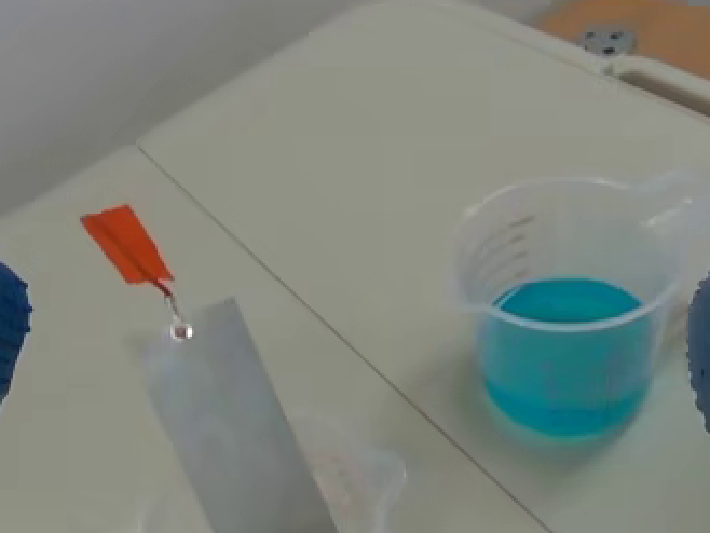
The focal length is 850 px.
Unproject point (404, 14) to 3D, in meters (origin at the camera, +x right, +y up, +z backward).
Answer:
(0.038, 0.200, -0.676)

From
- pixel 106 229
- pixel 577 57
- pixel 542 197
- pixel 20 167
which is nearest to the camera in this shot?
pixel 106 229

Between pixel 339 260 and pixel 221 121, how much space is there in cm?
18.7

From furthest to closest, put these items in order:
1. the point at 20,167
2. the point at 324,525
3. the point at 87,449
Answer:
the point at 20,167 > the point at 87,449 > the point at 324,525

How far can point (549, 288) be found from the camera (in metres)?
0.415

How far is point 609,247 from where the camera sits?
395 mm

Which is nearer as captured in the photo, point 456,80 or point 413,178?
point 413,178

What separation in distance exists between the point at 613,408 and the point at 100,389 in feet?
0.875

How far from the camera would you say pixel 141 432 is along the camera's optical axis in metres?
0.435

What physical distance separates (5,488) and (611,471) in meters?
0.296

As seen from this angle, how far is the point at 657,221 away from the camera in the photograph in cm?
37.5

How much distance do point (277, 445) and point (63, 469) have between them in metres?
0.172

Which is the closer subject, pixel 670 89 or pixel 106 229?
pixel 106 229

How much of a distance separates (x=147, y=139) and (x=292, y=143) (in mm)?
122

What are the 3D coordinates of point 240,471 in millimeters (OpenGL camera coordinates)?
(-43, -76, -312)

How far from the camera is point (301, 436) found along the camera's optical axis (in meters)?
0.327

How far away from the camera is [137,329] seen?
1.605ft

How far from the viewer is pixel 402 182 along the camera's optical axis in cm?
53.2

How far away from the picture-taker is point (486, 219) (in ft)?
1.267

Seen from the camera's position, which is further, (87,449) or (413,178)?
(413,178)

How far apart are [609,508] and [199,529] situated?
169 millimetres

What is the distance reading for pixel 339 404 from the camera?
422 millimetres

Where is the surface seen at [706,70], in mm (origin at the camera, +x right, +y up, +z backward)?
(351, 197, -879)
